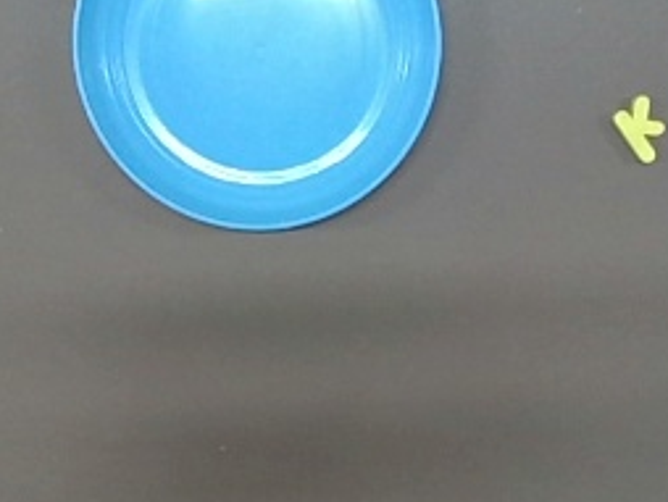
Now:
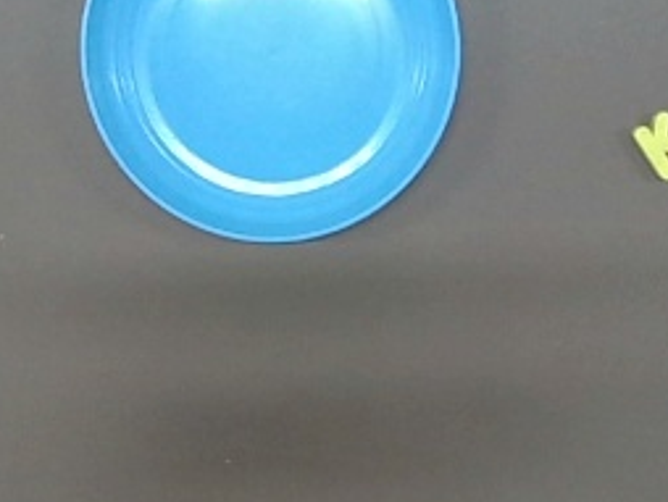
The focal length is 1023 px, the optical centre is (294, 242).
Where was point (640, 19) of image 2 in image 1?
[617, 6]
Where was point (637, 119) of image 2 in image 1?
[617, 103]
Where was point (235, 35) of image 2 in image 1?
[223, 29]
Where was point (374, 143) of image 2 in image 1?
[360, 131]
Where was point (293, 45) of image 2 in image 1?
[279, 38]
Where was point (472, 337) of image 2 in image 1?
[460, 321]
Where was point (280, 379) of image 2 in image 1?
[273, 366]
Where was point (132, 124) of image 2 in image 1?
[124, 118]
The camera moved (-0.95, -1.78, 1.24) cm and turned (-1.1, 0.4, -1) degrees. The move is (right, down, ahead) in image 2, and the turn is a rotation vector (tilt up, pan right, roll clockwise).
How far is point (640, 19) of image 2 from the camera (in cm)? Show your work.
In image 1: (617, 6)
Lens distortion: small
With the camera's turn undone = (617, 6) rotated by (1.1, -0.4, 1) degrees = (615, -9)
Shift in y = -9 - 19 = -28 px
Pixels from centre = -9 - 242 = -251 px
Depth = (focal length * move down - pixels from centre * move ahead) / shift = (1023 * (-1.78) - (-251) * 1.24) / (-28) = (-1820.94 - (-311.24)) / (-28) = -1509.7 / (-28) = 53.9 cm
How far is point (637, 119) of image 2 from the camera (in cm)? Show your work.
In image 1: (617, 103)
Lens distortion: small
With the camera's turn undone = (617, 103) rotated by (1.1, -0.4, 1) degrees = (613, 89)
Shift in y = 89 - 119 = -30 px
Pixels from centre = 89 - 242 = -153 px
Depth = (focal length * move down - pixels from centre * move ahead) / shift = (1023 * (-1.78) - (-153) * 1.24) / (-30) = (-1820.94 - (-189.72)) / (-30) = -1631.22 / (-30) = 54.4 cm
